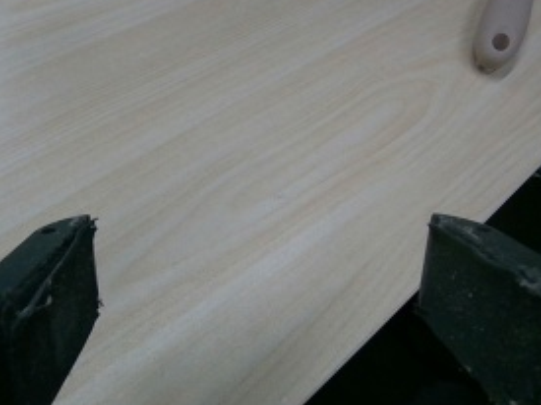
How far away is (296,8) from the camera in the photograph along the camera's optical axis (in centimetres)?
25.5

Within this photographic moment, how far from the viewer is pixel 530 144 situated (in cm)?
20.8

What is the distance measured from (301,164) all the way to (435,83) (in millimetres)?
94

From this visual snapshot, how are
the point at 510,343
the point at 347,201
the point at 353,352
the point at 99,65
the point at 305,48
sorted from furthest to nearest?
the point at 305,48 > the point at 99,65 > the point at 347,201 > the point at 353,352 > the point at 510,343

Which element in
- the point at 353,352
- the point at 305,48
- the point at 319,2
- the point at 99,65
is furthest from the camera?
the point at 319,2

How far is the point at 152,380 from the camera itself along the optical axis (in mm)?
124

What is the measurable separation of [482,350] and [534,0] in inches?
11.47

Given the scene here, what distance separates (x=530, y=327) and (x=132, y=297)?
110 mm

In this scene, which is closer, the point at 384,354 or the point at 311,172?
the point at 384,354

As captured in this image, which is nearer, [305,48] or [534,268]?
[534,268]

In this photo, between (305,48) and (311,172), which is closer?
(311,172)

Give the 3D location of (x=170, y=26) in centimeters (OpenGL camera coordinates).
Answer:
(-5.5, 9.7, -23.0)

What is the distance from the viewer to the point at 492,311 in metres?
0.079

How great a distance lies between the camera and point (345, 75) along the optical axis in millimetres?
222

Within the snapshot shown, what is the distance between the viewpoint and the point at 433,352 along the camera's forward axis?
0.140 metres

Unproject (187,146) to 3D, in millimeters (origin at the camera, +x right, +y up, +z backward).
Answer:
(-36, 24, -180)

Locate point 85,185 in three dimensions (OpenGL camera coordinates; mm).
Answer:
(-73, 7, -162)

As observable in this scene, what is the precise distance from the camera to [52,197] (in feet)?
0.513

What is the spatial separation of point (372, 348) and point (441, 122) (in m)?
0.119

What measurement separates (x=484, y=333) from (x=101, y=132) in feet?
0.518

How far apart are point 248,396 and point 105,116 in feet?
0.430

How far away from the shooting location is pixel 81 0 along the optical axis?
0.775ft

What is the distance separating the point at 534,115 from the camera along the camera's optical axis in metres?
0.221
